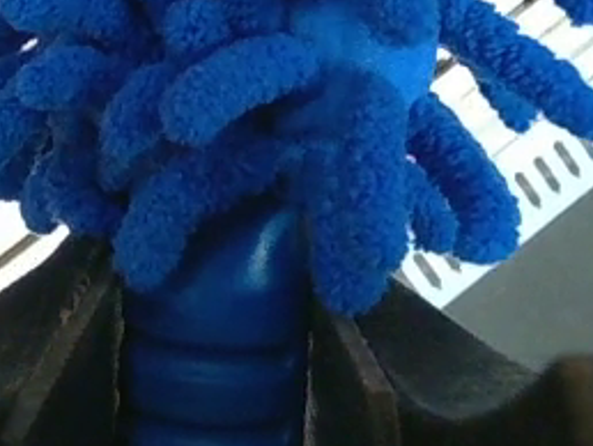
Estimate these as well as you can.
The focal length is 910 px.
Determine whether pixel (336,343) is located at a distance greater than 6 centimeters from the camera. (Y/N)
Y
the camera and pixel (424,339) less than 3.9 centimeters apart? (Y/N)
N
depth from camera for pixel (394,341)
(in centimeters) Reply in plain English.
Seen from the camera, pixel (394,341) lies at a depth of 9.0 centimeters.
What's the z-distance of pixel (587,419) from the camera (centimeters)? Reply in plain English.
In camera coordinates, pixel (587,419) has a depth of 3.9 centimeters.
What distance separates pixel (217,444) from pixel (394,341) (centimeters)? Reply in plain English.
The distance separating pixel (217,444) and pixel (394,341) is roughly 2.9 centimeters.
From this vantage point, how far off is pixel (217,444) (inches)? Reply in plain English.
Pixel (217,444) has a depth from the camera of 4.2 inches.
